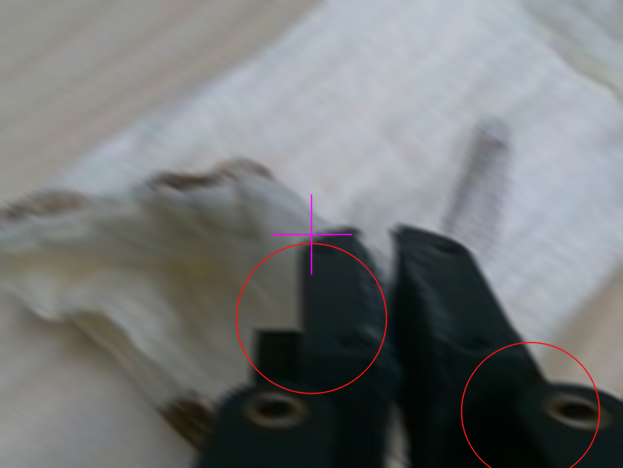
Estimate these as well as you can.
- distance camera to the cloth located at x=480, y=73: 201 millimetres.
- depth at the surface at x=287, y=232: 138 millimetres.
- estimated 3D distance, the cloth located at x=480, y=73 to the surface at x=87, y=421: 131 millimetres.
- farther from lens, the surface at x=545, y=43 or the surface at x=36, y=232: The surface at x=545, y=43.
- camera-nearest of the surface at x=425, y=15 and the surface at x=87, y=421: The surface at x=87, y=421.
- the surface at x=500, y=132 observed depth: 189 millimetres.
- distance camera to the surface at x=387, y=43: 205 millimetres.
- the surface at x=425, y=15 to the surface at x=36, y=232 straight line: 118 millimetres.
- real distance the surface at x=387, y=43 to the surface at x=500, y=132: 41 millimetres.
